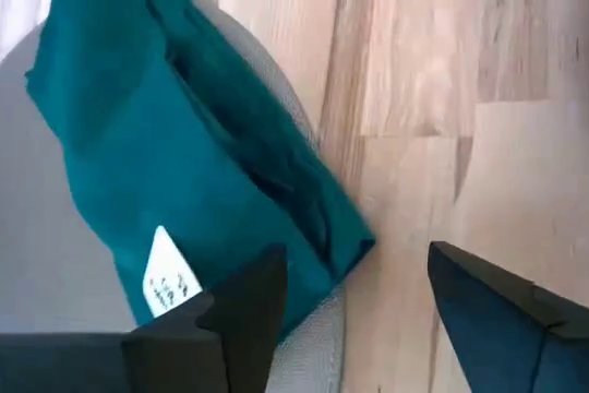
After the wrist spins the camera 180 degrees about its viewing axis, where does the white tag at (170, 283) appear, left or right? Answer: right
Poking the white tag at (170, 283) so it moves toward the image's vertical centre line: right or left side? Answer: left
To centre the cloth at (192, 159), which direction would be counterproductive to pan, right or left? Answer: right
